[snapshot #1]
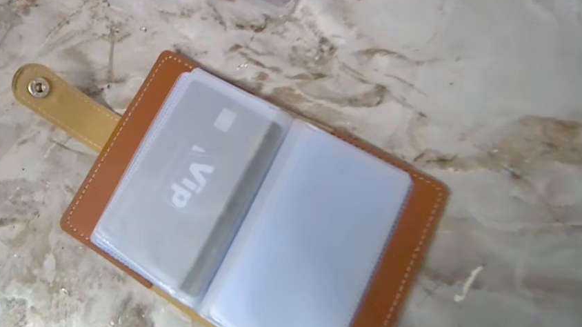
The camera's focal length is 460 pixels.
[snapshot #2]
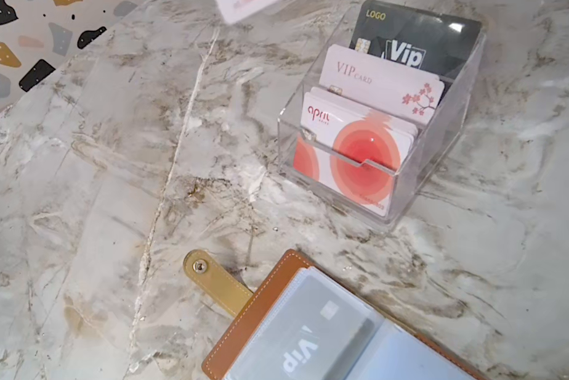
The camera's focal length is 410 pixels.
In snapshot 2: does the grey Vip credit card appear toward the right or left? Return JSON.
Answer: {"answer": "right"}
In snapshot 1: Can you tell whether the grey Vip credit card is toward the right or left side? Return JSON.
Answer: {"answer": "left"}
